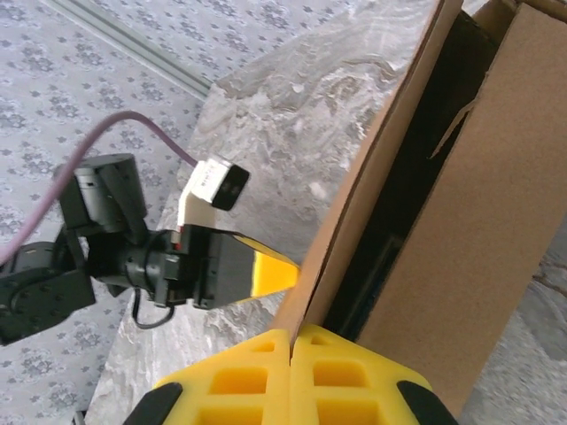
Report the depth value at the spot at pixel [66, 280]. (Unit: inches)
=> 11.0 in
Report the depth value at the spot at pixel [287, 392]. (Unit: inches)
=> 2.4 in
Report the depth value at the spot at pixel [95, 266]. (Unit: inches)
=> 12.6 in
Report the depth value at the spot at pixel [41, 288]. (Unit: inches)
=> 10.7 in
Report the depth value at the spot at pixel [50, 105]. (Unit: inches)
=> 24.8 in
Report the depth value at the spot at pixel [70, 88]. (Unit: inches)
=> 25.6 in
